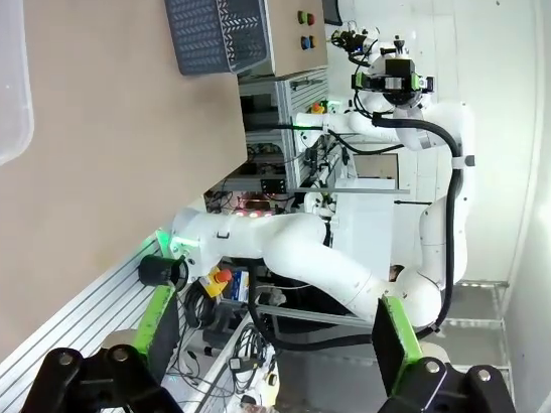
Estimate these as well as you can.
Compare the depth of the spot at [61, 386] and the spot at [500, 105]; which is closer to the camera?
The spot at [61, 386].
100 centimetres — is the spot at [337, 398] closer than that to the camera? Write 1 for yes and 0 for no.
0
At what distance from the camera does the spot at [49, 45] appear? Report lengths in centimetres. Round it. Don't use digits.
Forty-four centimetres.
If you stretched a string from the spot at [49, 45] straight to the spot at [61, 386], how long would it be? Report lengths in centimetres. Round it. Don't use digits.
Fifty-four centimetres.
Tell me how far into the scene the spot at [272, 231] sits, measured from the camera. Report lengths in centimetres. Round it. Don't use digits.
Ninety-one centimetres.
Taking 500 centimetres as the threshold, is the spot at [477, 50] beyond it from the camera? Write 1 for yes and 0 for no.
0
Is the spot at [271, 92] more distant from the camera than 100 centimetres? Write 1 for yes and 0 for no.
1
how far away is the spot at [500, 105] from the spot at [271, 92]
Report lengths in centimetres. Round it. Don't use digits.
Two hundred thirty-six centimetres.
